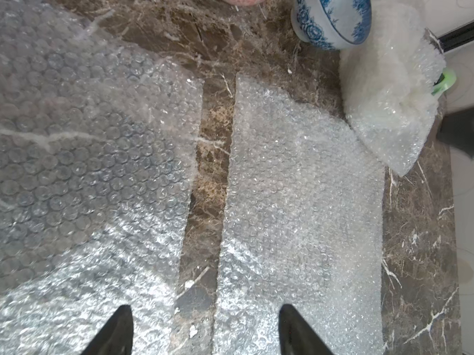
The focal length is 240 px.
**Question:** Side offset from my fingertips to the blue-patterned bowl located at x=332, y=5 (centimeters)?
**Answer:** Around 17.1cm to the right.

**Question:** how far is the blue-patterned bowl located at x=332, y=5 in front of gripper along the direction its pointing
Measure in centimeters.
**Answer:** Roughly 31.9cm ahead of the tips.

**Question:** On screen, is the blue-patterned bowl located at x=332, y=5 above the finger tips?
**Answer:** Yes.

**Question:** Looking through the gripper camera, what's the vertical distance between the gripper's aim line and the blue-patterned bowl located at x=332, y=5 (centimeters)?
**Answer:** I'd say 14.9cm up.

